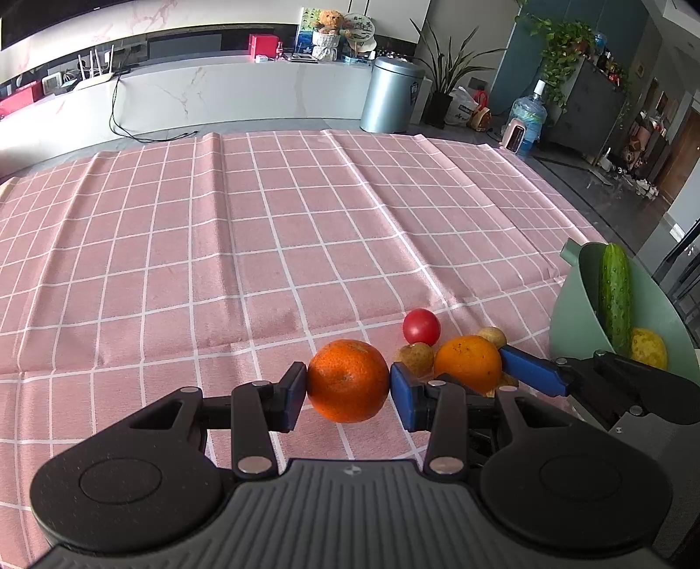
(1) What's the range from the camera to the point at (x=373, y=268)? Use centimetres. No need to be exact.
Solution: 28 centimetres
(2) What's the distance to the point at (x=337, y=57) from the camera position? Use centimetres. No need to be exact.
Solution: 143 centimetres
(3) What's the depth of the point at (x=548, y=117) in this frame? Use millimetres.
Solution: 2059 millimetres
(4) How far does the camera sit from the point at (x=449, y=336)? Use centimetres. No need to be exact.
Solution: 24 centimetres
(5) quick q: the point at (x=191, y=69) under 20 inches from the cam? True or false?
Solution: False
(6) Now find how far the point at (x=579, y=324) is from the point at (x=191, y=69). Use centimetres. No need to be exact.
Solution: 160 centimetres
